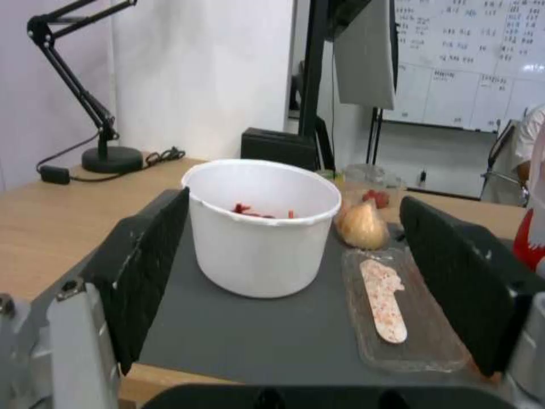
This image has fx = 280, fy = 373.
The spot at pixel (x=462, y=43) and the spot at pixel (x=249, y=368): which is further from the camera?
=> the spot at pixel (x=462, y=43)
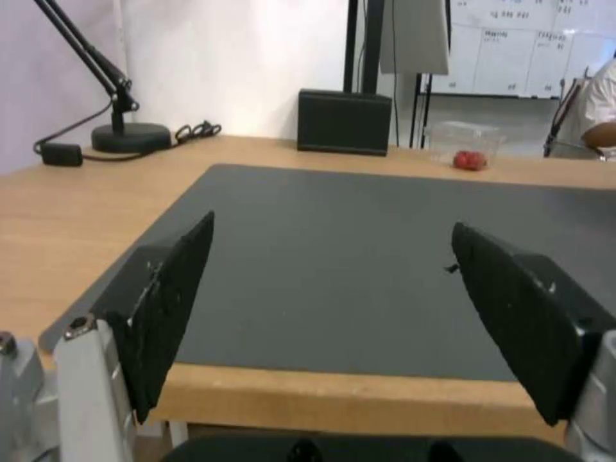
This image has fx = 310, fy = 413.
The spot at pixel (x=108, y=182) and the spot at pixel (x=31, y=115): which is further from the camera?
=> the spot at pixel (x=31, y=115)
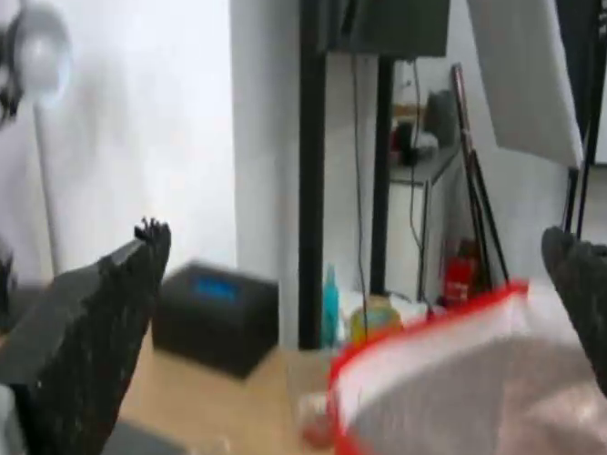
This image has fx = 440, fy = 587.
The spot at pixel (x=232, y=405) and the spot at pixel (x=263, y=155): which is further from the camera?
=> the spot at pixel (x=263, y=155)
